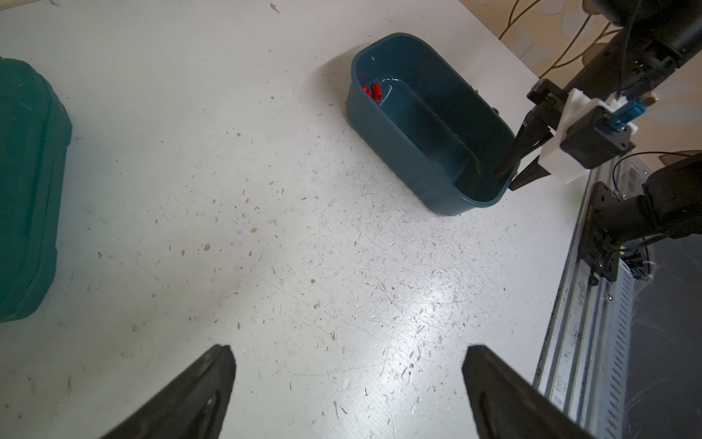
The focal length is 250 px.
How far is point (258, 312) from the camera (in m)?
0.234
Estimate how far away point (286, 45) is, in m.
0.360
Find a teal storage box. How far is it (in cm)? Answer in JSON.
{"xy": [432, 128], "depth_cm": 39.5}
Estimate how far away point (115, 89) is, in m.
0.262
